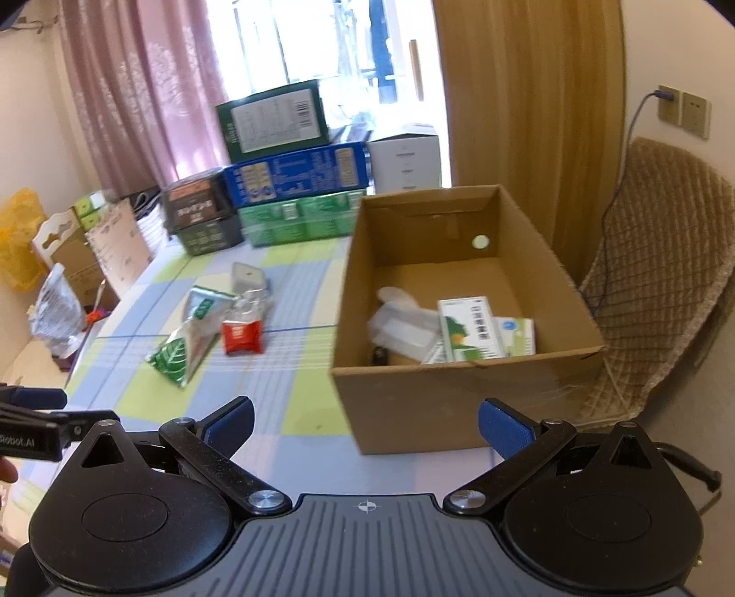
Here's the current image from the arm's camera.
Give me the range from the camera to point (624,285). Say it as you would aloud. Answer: sixty-six centimetres
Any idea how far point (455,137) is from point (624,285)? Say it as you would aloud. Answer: fifty-four centimetres
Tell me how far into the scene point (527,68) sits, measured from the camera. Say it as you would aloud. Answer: fifty-six centimetres
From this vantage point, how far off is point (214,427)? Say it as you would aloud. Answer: nine centimetres
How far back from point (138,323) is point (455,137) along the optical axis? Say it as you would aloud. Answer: twelve centimetres
